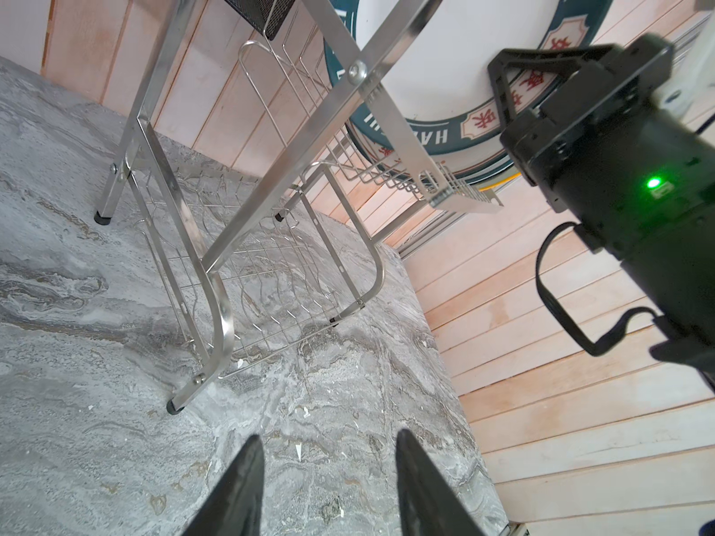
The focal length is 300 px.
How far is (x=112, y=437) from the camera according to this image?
24.6 centimetres

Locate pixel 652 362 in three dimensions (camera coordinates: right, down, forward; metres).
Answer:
(0.577, 0.174, 0.645)

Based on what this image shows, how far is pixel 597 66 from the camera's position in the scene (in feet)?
0.472

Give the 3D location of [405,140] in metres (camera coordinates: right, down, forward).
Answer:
(0.023, -0.059, 0.155)

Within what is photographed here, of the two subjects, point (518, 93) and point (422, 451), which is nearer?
point (422, 451)

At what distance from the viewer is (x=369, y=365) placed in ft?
1.886

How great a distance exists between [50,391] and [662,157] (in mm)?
425

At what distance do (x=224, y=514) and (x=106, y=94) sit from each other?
0.558m

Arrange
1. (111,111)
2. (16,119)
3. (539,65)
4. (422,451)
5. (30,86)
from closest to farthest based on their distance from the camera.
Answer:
(422,451) < (539,65) < (16,119) < (30,86) < (111,111)

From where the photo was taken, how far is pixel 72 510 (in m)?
0.208

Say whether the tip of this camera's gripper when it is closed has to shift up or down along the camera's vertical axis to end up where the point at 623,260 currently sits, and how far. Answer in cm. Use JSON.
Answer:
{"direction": "up", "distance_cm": 5.6}

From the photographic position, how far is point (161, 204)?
404mm

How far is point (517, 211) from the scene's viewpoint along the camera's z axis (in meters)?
0.838

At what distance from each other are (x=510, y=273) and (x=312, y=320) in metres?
0.568

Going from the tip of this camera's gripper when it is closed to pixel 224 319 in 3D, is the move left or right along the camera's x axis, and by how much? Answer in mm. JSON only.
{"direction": "left", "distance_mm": 97}

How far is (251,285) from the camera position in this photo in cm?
45.3

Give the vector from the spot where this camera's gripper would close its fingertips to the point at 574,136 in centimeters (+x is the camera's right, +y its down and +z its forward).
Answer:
(11.1, -11.1, 6.0)

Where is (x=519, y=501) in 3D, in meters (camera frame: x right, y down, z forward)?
(0.369, 0.503, 0.716)

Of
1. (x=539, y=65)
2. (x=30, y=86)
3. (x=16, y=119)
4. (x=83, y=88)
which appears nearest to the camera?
(x=539, y=65)

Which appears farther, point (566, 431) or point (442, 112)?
point (566, 431)

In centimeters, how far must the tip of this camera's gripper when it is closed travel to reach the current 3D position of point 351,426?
40.9

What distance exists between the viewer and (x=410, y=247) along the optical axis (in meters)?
0.976

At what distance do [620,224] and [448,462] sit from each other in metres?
0.593

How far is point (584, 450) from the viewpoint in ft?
2.211

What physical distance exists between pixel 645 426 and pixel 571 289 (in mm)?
273

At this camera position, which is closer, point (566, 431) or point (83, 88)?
point (83, 88)

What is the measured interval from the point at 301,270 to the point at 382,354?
0.234 meters
